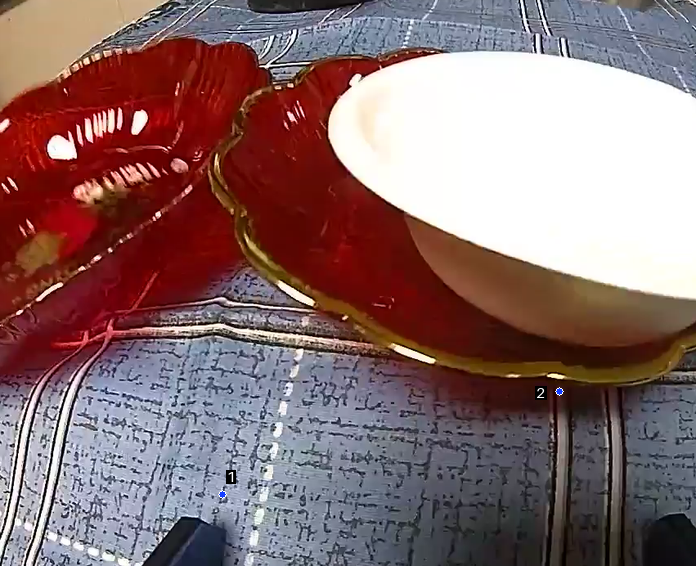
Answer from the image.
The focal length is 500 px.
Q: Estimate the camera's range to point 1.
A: Estimated at 4.5 inches.
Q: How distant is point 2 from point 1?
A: Somewhere around 3.5 inches.
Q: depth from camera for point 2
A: It's roughly 4.7 inches from the lens.
